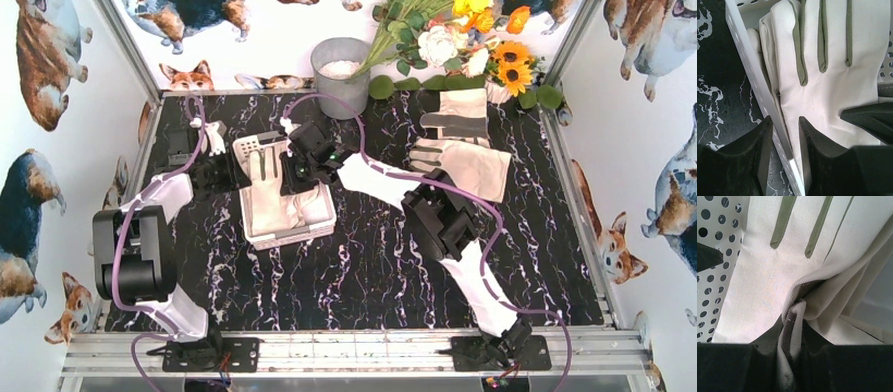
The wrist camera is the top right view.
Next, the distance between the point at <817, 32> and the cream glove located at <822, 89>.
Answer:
7 cm
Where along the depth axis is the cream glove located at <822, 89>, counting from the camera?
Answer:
20 cm
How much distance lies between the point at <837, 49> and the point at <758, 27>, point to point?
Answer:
9 cm
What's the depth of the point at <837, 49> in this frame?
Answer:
18 cm
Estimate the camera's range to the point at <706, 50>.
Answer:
16 cm
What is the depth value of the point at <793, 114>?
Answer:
18 cm
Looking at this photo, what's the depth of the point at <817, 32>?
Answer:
17 cm
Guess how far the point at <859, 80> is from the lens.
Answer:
18 cm
